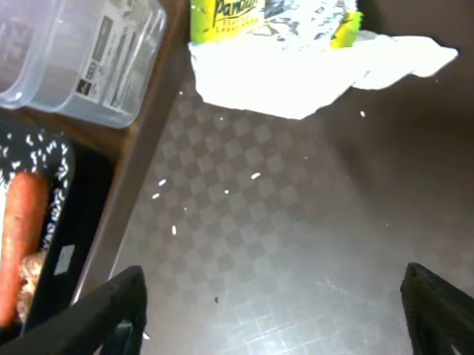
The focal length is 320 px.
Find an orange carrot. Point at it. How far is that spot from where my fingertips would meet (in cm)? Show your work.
Where the fingertips would meet: at (277, 293), depth ≈ 9.5 cm
Orange carrot: at (28, 192), depth ≈ 26.4 cm
Forward = object depth - fingertip depth = 26.4 - 9.5 = 16.9 cm
Right of the fingertips ≈ -20.8 cm
Down from the fingertips ≈ -2.1 cm
Total distance = √(forward² + right² + down²) = √(16.9² + (-20.8)² + (-2.1)²) = 26.9 cm
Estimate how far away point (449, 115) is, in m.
0.198
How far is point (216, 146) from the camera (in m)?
0.243
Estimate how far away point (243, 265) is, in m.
0.226
